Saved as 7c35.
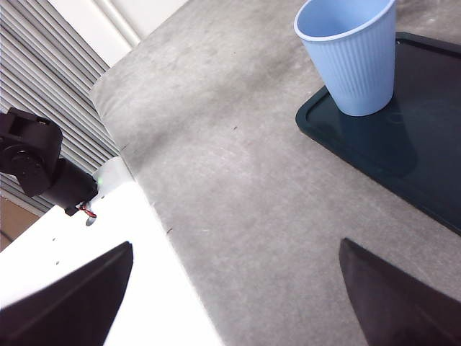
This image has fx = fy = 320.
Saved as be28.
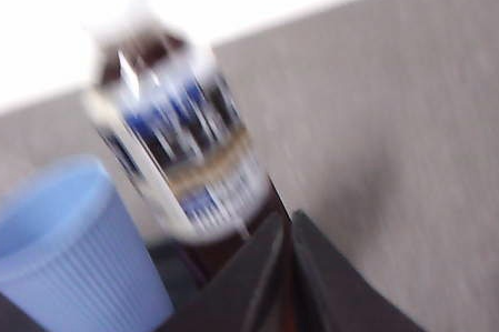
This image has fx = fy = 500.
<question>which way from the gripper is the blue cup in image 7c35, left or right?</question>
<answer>right</answer>
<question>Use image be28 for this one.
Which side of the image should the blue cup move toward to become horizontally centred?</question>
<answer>right</answer>
